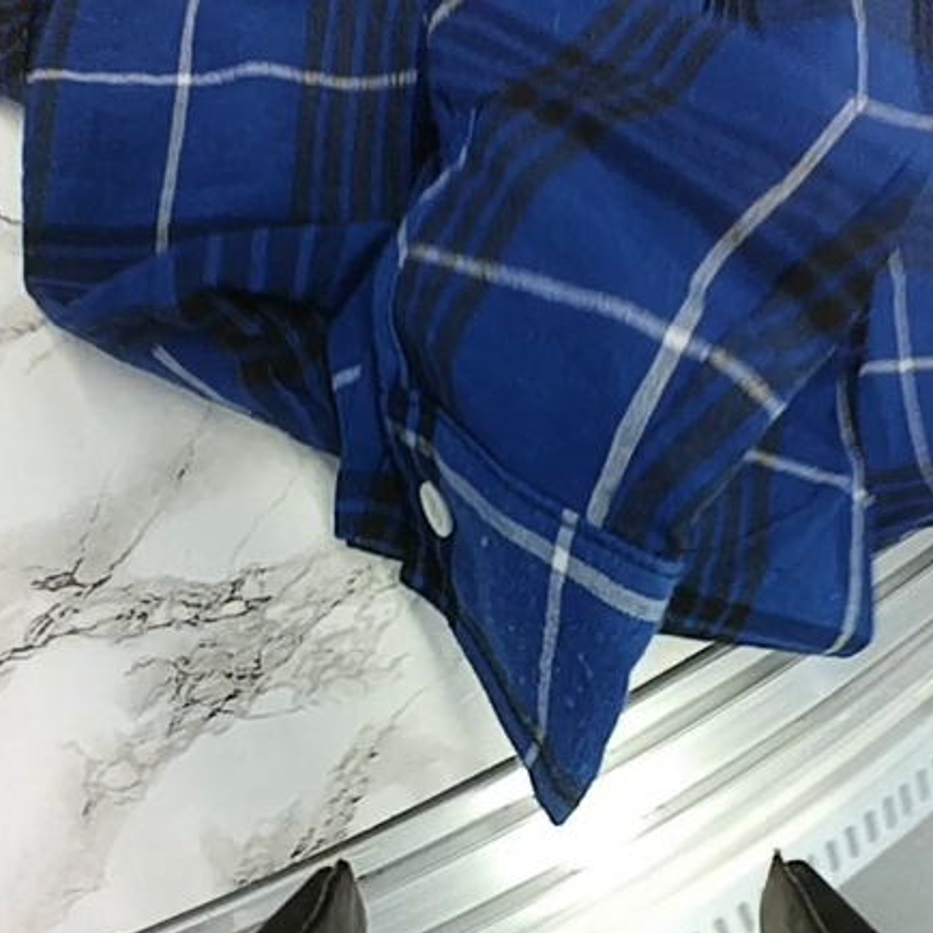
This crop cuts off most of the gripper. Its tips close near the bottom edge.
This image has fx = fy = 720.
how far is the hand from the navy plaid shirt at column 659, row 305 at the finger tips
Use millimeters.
approx. 95 mm
